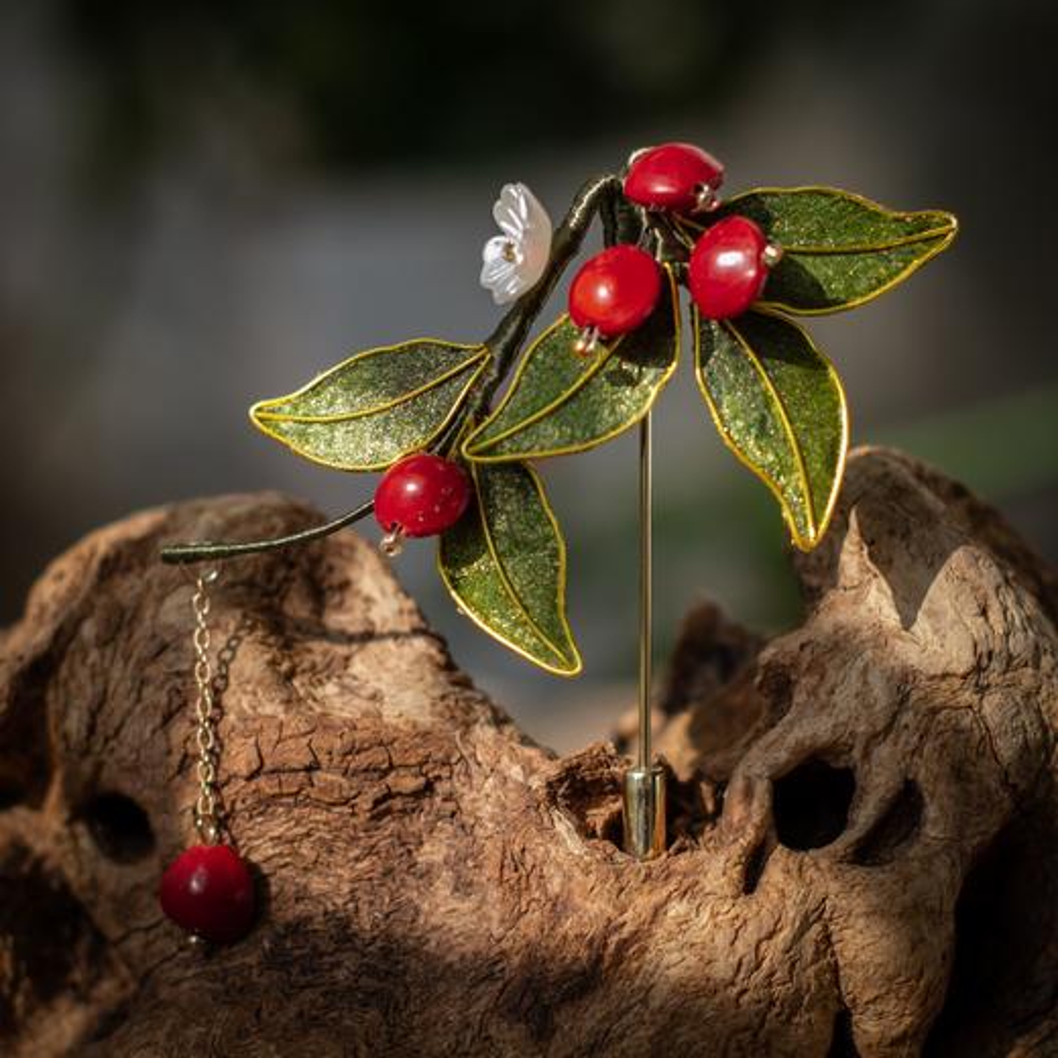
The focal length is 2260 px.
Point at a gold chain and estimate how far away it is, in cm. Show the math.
Location: (206, 717)
Edge pixels: (202, 574), (208, 843)
Apparent size = √((208 - 202)² + (843 - 574)²) = 269 px
True size ≈ 2.7 cm
Depth = focal length × true size / apparent size = 2260 × 2.7 / 269 = 22.7 cm
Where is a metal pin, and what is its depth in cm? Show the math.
Location: (645, 768)
Edge pixels: (645, 418), (645, 857)
Apparent size = 857 - 418 = 439 px
True size ≈ 4.2 cm
Depth = focal length × true size / apparent size = 2260 × 4.2 / 439 = 21.6 cm
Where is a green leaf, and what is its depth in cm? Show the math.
Location: (839, 245)
Edge pixels: (719, 214), (945, 249)
Apparent size = √((945 - 719)² + (249 - 214)²) = 229 px
True size ≈ 2.1 cm
Depth = focal length × true size / apparent size = 2260 × 2.1 / 229 = 20.7 cm
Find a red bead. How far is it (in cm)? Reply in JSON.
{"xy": [727, 267], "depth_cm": 20.2}
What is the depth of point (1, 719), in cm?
23.7
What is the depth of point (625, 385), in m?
0.209
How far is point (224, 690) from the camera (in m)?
0.228
